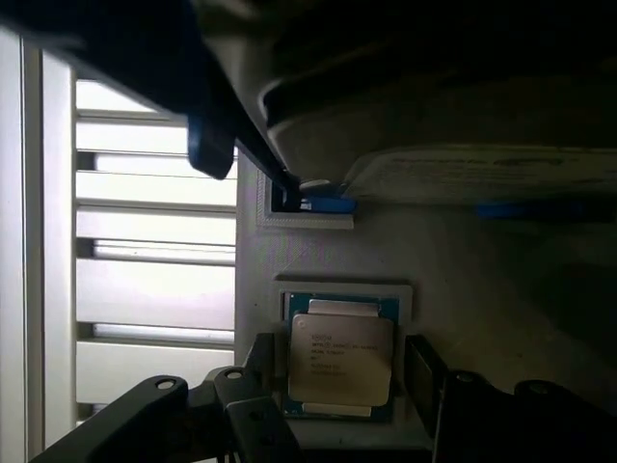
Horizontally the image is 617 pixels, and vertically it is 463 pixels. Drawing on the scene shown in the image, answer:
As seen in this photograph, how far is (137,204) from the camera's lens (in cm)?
17.3

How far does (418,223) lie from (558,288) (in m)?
0.07

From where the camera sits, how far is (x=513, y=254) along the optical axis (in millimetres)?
162

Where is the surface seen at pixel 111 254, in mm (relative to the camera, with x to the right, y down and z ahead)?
(-92, 8, 176)

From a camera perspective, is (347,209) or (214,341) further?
(214,341)

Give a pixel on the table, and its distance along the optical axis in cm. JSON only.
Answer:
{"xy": [453, 280], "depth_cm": 16.4}

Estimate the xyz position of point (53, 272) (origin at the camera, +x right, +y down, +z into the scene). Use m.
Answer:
(-0.119, 0.017, 0.177)

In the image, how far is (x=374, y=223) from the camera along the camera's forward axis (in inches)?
6.40

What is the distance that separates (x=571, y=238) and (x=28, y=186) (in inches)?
9.57

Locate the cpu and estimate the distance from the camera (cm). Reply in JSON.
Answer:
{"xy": [339, 358], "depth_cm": 15.4}

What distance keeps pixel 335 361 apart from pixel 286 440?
8.4 centimetres

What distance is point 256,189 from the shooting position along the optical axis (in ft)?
0.54

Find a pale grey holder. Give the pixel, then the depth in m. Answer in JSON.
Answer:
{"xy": [337, 288], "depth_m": 0.156}

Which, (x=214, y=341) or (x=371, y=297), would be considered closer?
(x=371, y=297)

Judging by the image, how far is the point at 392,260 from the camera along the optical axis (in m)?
0.16

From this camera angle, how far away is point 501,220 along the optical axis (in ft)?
0.52

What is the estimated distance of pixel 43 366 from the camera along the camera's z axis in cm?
18.0

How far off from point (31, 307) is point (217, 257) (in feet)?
0.30

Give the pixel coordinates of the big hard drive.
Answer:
(483, 172)

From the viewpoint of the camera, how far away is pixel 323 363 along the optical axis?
0.15 meters
